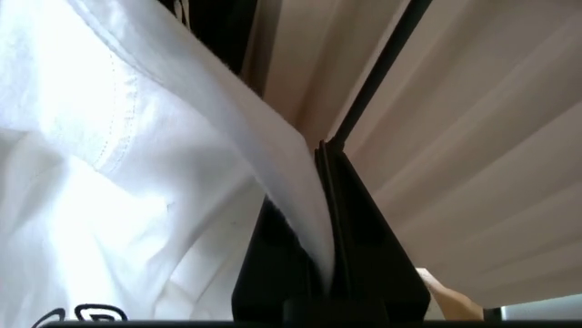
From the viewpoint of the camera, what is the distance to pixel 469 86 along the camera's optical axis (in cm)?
59.2

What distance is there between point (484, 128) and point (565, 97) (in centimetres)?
14.5

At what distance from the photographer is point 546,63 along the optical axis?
1.660 feet

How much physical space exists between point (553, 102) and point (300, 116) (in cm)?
54.8

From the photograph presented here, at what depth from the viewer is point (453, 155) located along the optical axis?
741 mm

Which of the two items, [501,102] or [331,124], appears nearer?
[501,102]

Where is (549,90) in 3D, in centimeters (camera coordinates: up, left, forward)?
(13.5, -48.3, 53.6)

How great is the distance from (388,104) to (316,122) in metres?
0.208

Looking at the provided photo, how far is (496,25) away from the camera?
19.58 inches

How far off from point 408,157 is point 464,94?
0.233 metres

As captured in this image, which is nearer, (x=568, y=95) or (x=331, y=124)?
(x=568, y=95)

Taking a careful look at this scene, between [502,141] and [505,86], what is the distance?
0.494 feet

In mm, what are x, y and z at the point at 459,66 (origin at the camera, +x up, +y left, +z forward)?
(191, -335, 570)

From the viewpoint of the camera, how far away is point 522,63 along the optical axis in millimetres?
522

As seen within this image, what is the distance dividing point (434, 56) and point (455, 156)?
0.288m

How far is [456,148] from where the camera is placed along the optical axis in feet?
2.367

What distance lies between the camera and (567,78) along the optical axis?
508 millimetres

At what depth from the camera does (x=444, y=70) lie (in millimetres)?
590

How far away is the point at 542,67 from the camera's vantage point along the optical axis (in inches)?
20.25

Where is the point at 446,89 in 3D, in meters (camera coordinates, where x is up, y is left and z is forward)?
(0.157, -0.334, 0.618)
